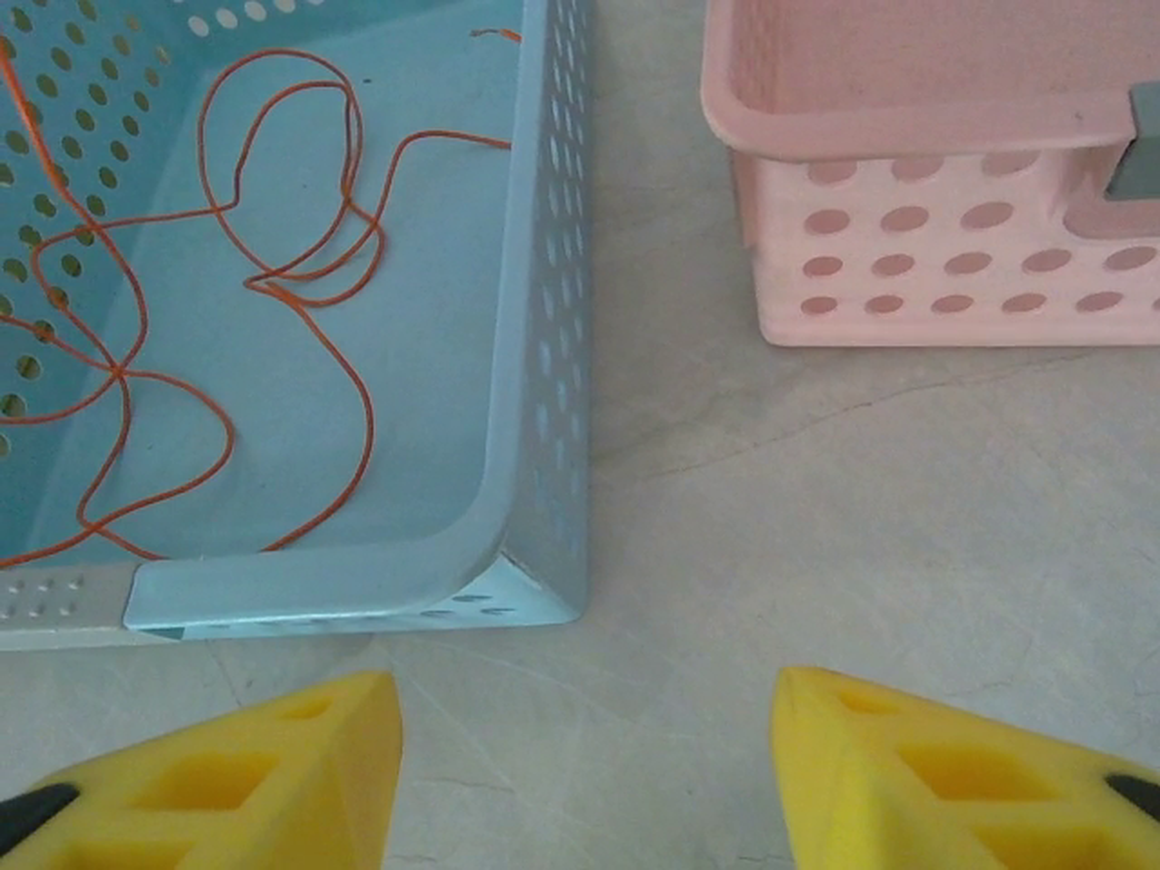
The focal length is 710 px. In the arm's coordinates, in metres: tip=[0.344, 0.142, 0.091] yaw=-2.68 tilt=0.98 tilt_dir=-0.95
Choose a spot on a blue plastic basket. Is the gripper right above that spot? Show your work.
Blue plastic basket: pixel (461, 533)
Where the gripper would land: (666, 757)
Error right in the picture: about -0.016 m
Error up in the picture: about 0.024 m
Picture right, in the arm's axes = (cos(yaw), sin(yaw)) = (cos(-2.68), sin(-2.68)) = (-0.895, -0.445)
Picture up, in the arm's axes = (-sin(yaw), cos(yaw)) = (0.445, -0.895)
Move = error right * picture right + error up * picture up = -0.016 * (-0.895, -0.445) + 0.024 * (0.445, -0.895) = (0.025, -0.014) m
New position = tip + move = (0.344, 0.142) + (0.025, -0.014) = (0.369, 0.128) m
Distance to move = sqrt(0.025^2 + (-0.014)^2) = 0.029 m
Lined up (within 0.02 m)? 0.029 >= 0.02, so no
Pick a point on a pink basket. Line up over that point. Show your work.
Pink basket: pixel (928, 149)
Where the gripper would land: (666, 757)
Error right in the picture: about 0.060 m
Error up in the picture: about 0.081 m
Picture right, in the arm's axes = (cos(yaw), sin(yaw)) = (cos(-2.68), sin(-2.68)) = (-0.895, -0.445)
Picture up, in the arm's axes = (-sin(yaw), cos(yaw)) = (0.445, -0.895)
Move = error right * picture right + error up * picture up = 0.060 * (-0.895, -0.445) + 0.081 * (0.445, -0.895) = (-0.018, -0.099) m
New position = tip + move = (0.344, 0.142) + (-0.018, -0.099) = (0.326, 0.043) m
Distance to move = sqrt((-0.018)^2 + (-0.099)^2) = 0.101 m
Lined up before the move (within 0.02 m)? 0.101 >= 0.02, so no
